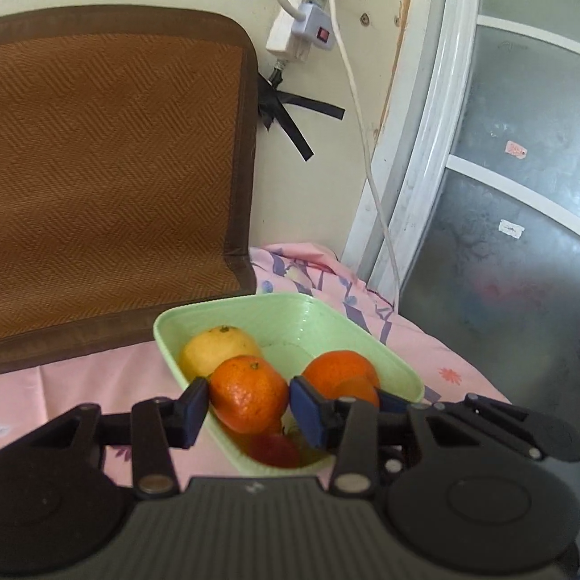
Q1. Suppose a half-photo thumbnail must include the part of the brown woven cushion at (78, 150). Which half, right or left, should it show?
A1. left

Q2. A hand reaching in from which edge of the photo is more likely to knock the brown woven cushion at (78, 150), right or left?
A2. left

